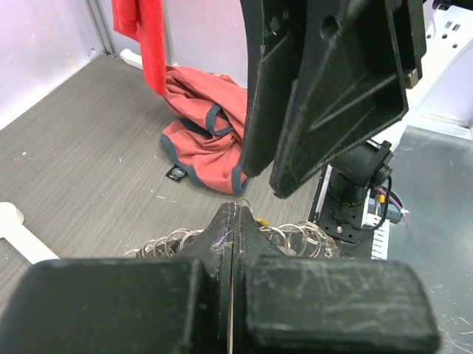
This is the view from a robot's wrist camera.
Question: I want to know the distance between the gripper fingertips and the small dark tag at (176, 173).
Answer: ~43.9 centimeters

